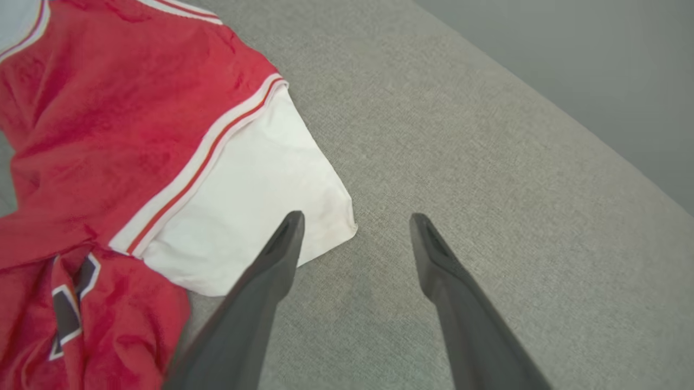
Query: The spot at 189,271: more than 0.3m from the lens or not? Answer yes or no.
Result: no
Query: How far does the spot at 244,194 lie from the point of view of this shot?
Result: 18.7cm
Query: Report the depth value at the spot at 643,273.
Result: 21.6cm
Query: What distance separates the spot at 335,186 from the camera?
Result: 19.4cm
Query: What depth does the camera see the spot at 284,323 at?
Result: 17.8cm
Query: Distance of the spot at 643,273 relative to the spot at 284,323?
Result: 30.0cm
